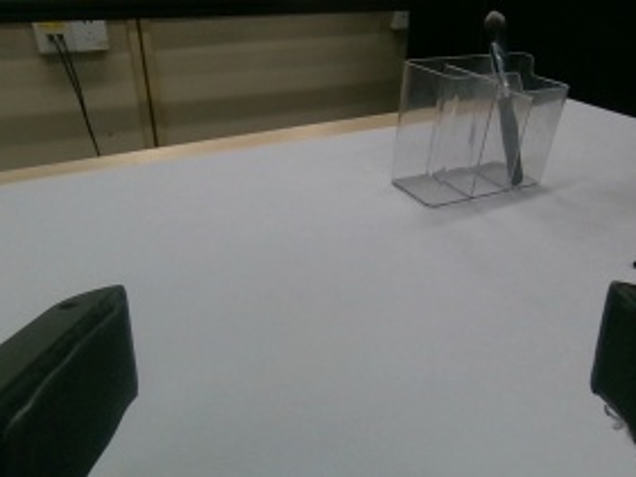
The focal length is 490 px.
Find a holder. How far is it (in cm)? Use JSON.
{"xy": [476, 120], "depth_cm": 36.0}
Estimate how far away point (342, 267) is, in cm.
31.4
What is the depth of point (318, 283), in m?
0.299
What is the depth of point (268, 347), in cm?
25.1
